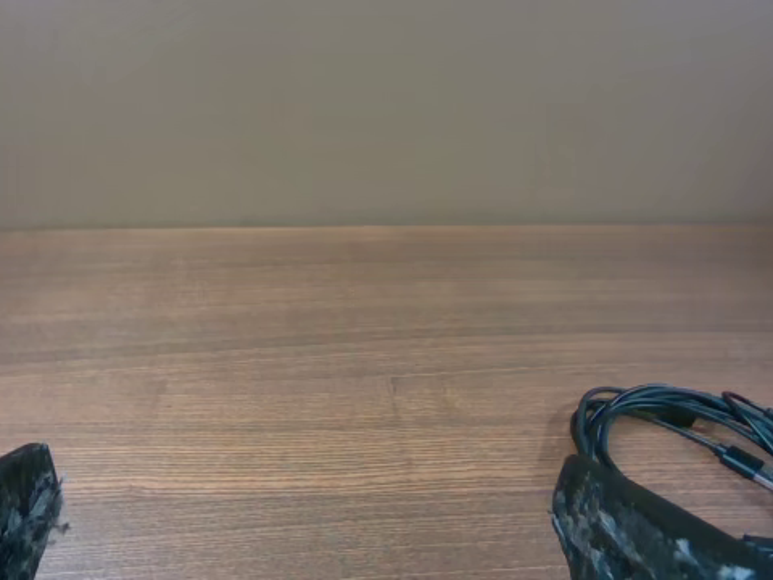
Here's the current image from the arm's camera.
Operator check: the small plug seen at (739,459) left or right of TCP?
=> Right
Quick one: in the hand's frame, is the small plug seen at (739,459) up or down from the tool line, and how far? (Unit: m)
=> 0.154 metres down
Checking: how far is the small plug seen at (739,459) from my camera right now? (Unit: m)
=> 0.309 metres
